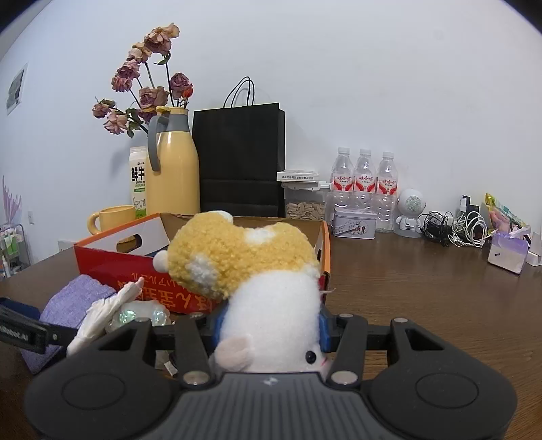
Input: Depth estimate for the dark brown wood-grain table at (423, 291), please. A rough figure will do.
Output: Around 13 in.
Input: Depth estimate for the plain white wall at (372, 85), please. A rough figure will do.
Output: Around 23 in.
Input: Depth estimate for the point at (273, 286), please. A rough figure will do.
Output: Around 5 in.
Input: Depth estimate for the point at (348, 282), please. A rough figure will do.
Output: Around 14 in.
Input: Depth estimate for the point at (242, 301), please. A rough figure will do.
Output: Around 4 in.
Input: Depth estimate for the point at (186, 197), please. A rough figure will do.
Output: Around 22 in.
